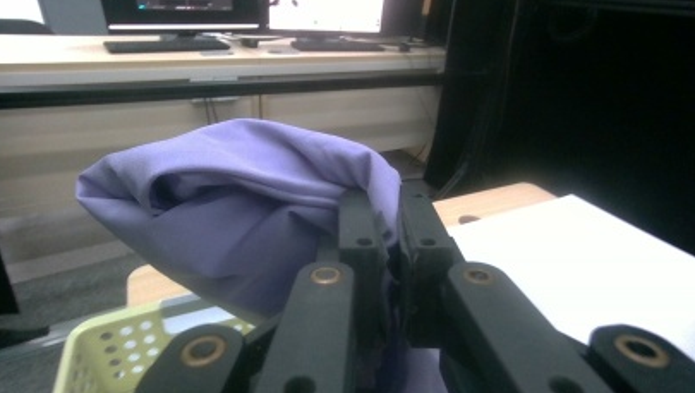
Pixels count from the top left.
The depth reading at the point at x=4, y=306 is 102.3 centimetres.
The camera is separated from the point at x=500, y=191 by 78.3 centimetres.
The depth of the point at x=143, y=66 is 120.3 centimetres.
